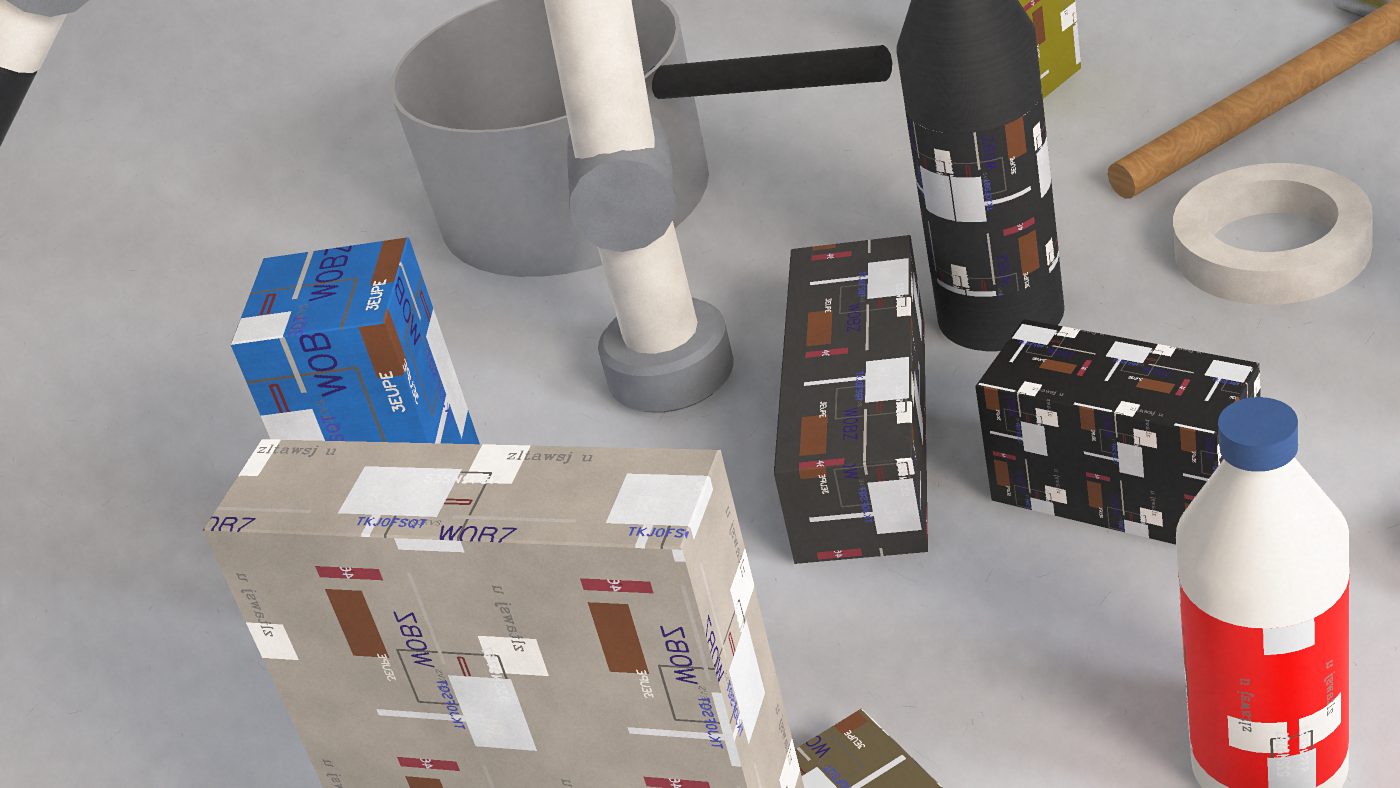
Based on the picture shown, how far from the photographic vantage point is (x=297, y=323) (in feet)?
3.118

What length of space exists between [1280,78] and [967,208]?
1.026 ft

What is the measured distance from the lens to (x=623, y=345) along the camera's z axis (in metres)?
1.182

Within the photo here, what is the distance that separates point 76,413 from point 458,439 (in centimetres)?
39.2

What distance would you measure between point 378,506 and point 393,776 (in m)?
0.137

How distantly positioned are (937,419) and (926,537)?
0.106 m

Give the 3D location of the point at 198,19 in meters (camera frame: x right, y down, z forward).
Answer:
(-0.448, -0.334, 1.766)

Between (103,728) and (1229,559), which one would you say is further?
(103,728)

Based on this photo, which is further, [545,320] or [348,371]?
[545,320]

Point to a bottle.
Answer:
(1264, 612)

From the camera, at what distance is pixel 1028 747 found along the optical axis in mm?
924

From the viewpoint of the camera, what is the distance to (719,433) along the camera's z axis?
115.4 cm

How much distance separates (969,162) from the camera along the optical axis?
3.561 ft

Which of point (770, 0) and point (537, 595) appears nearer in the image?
point (537, 595)

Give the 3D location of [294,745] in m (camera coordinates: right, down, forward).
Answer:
(-0.209, 0.181, 1.021)

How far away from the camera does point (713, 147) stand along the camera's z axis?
1.413 metres

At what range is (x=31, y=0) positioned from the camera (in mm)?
1030

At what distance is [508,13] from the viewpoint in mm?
1412
